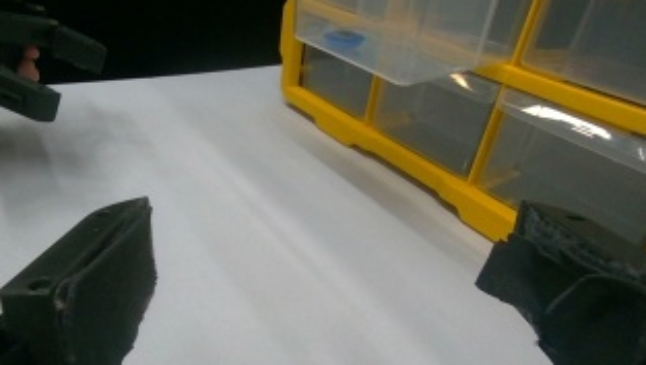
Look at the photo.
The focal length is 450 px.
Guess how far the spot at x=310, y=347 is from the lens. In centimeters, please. 23.7 cm
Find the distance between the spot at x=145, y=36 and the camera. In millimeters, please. 770 mm
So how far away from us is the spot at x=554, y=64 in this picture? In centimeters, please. 29.8 cm
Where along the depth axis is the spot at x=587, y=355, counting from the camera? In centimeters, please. 7.8 cm
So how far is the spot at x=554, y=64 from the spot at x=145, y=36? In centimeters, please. 68.2 cm
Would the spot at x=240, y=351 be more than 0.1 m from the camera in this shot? Yes
